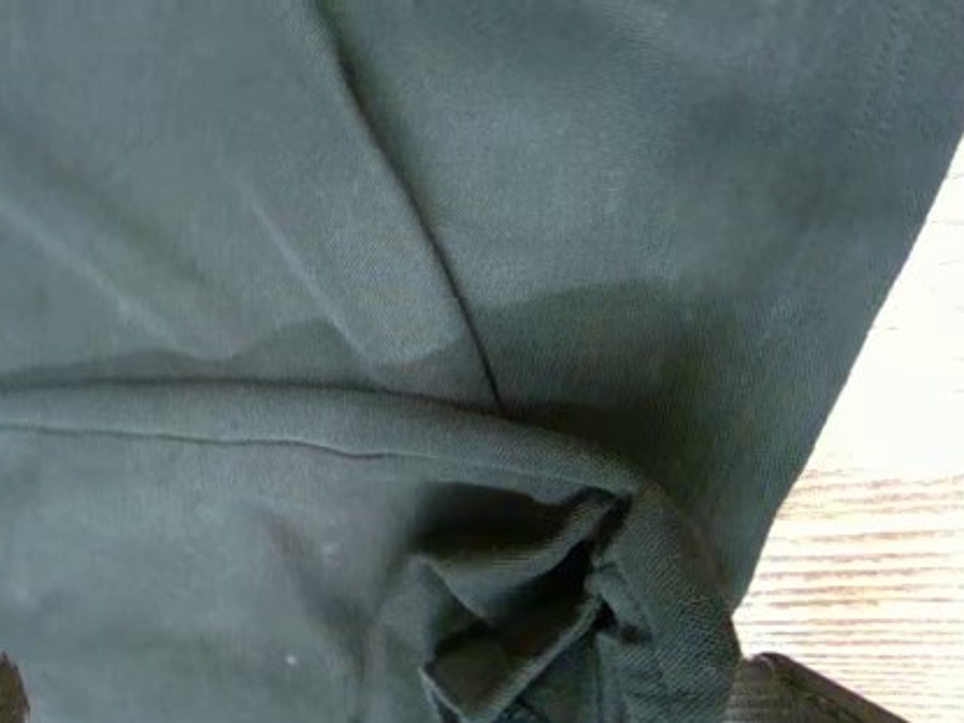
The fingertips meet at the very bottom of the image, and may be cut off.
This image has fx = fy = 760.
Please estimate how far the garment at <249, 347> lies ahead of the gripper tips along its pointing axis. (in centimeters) approx. 12.5 centimeters
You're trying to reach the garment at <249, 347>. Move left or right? left
